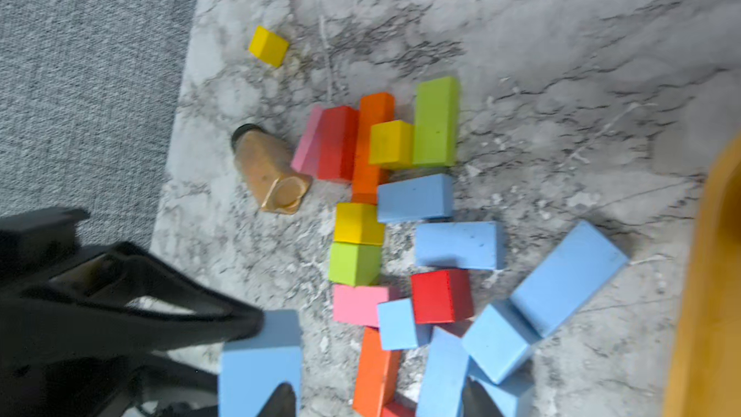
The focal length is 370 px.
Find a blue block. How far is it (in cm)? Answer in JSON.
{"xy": [584, 262], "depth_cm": 20.0}
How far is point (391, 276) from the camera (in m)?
0.302
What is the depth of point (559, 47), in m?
0.239
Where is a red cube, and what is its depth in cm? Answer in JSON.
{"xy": [441, 290], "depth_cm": 23.9}
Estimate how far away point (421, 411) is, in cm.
25.3
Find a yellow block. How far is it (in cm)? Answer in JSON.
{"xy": [393, 133], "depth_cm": 28.2}
